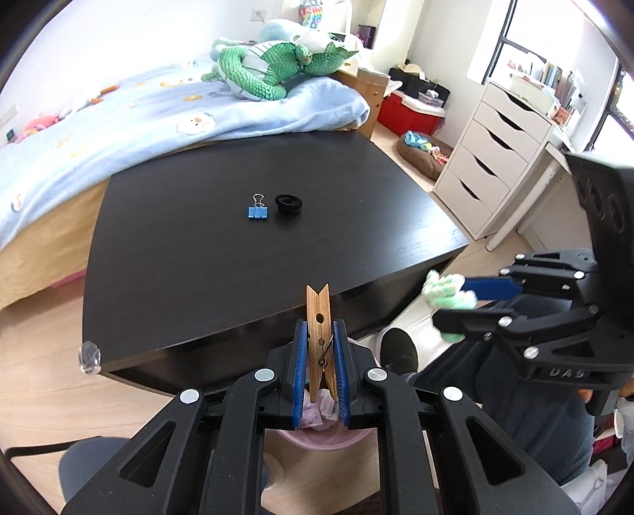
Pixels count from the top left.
How far from the camera would you say point [249, 313] is?
A. 70 millimeters B. 243 millimeters C. 130 millimeters
Answer:
B
For this image, determine the depth of point [432, 172].
A. 1858 millimeters B. 1170 millimeters
Answer:
B
Depth of point [387, 187] from the viewer?
A. 797 millimeters B. 1547 millimeters C. 411 millimeters
Answer:
C
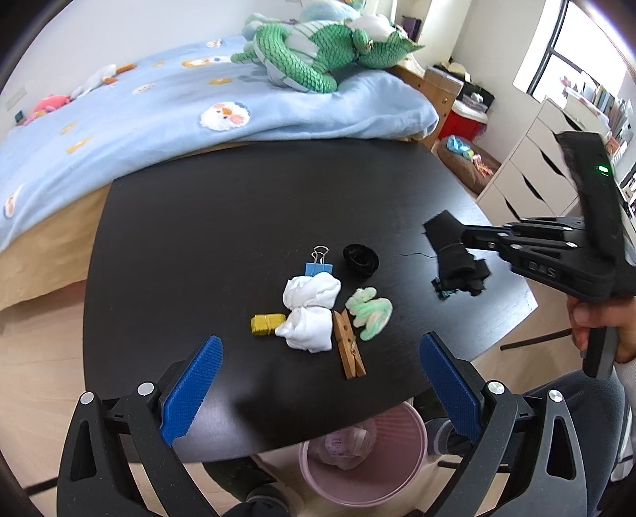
How far from the camera would you say point [217, 420] is?
A. 257 millimeters B. 158 millimeters
Answer:
B
For this image, determine the depth of point [277, 419].
A. 168 millimeters B. 518 millimeters C. 295 millimeters
Answer:
A
Depth of point [314, 85] from the viewer?
A. 359 millimeters B. 726 millimeters
Answer:
A
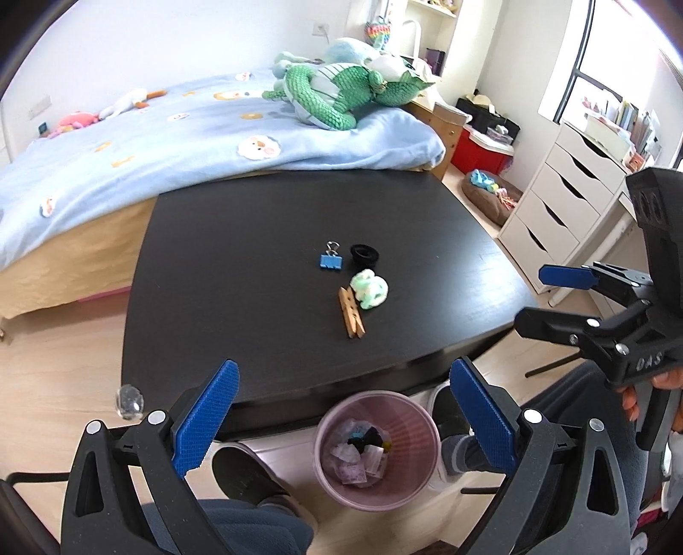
How far from the camera would you say point [434, 314] is?
A. 200 millimeters B. 308 millimeters C. 130 millimeters
Answer:
B
For this image, determine the depth of point [255, 125].
A. 361 millimeters B. 1169 millimeters C. 790 millimeters D. 534 millimeters
Answer:
D
Depth of point [230, 175] from the viewer?
A. 293 millimeters B. 424 millimeters
Answer:
B
